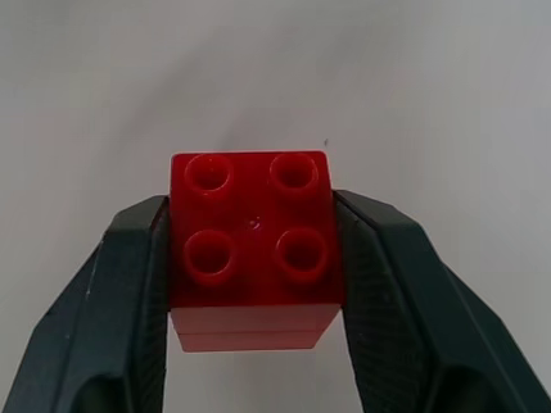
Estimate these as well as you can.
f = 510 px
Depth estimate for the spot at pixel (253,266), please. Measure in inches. Approximately 3.4 in
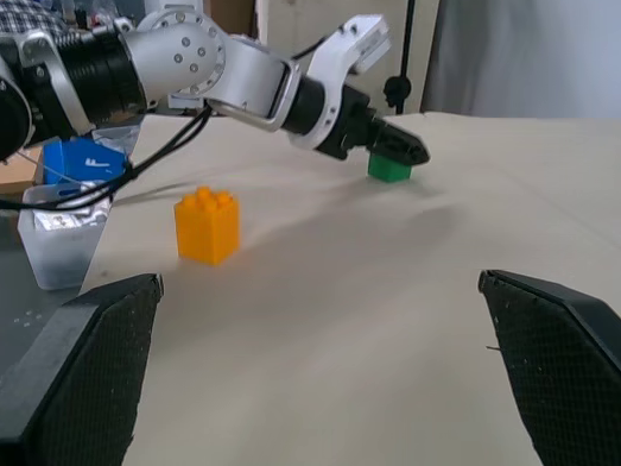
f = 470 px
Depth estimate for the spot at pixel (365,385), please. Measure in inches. Approximately 8.6 in
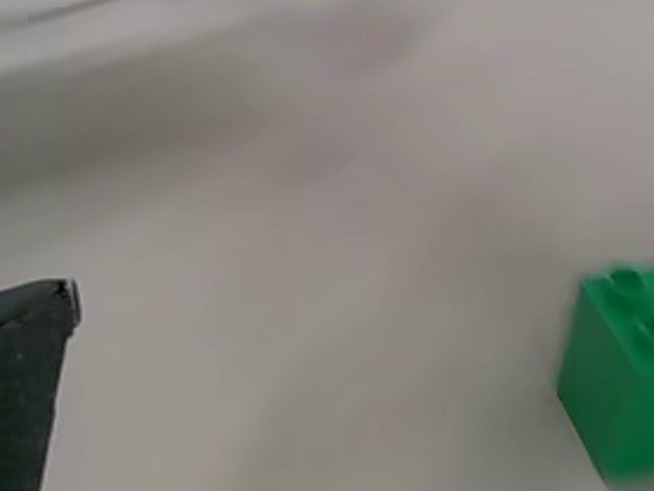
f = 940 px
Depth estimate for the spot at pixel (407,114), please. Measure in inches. Approximately 13.3 in
